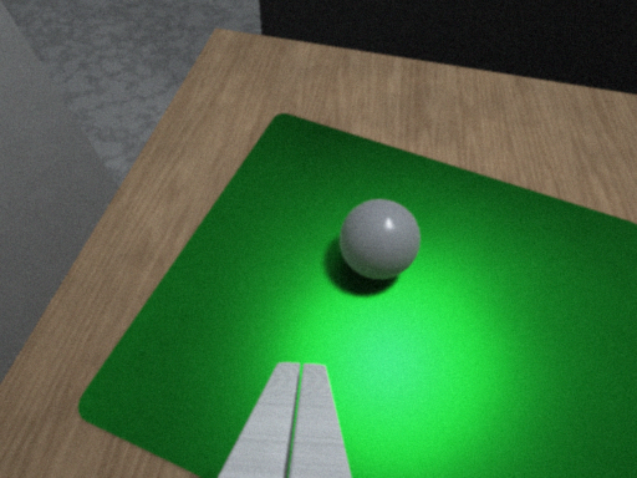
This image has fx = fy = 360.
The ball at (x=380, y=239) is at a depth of 22.9 cm.
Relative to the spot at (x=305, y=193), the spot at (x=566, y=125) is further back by 7.3 cm.
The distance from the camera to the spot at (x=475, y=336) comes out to 25.4 cm.
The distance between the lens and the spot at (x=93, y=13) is 178.4 cm.
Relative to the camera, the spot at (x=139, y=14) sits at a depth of 180.4 cm.
